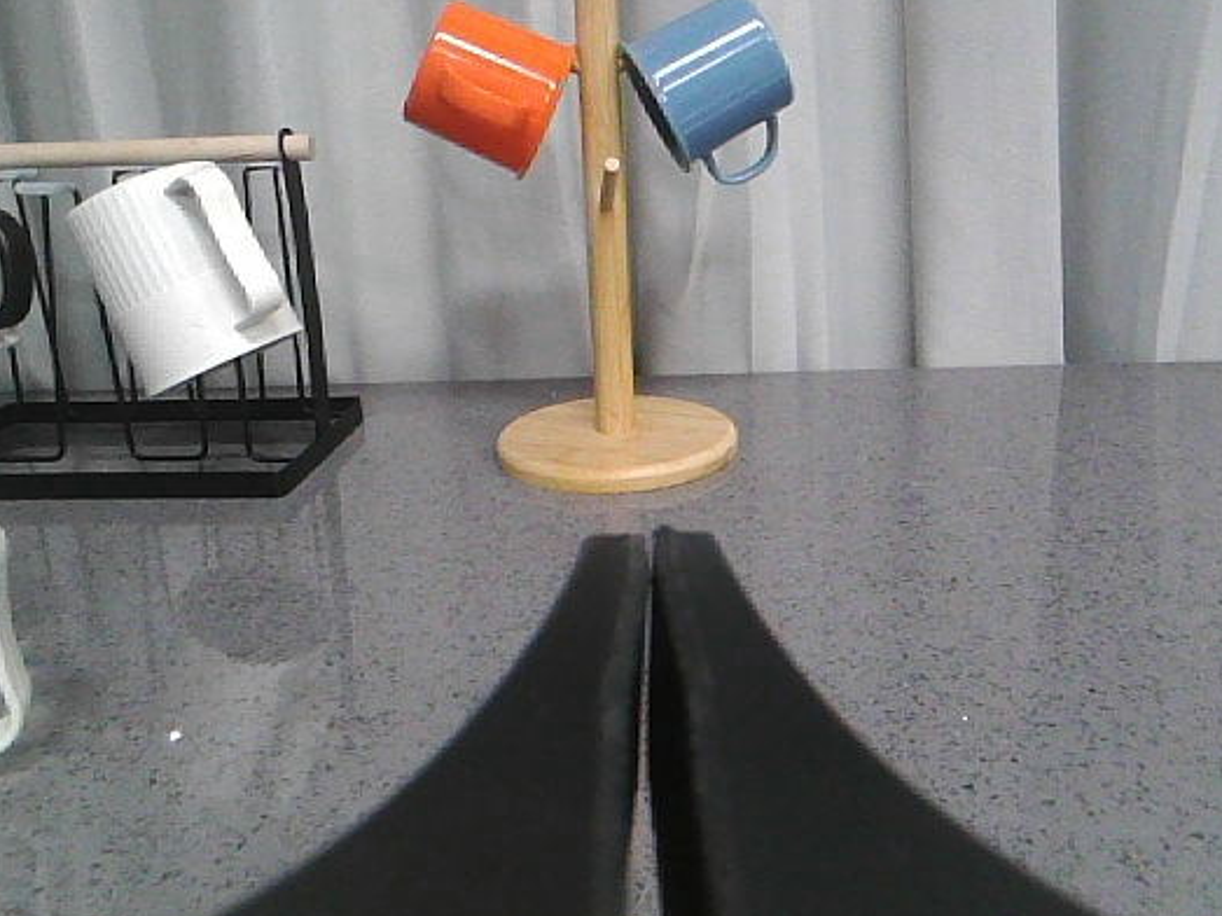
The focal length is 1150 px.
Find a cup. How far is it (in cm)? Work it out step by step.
Position in the image: (181, 272)
Edge pixels: (136, 177), (224, 362)
Size in pixels = sqrt((224 - 136)^2 + (362 - 177)^2) = 205 px
Physical size: about 9.8 cm
Depth = focal length * physical size / size in pixels = 1150 * 9.8 / 205 = 55.0 cm
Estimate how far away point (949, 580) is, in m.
0.47
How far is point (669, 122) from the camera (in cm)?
57.3
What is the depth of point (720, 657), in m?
0.09
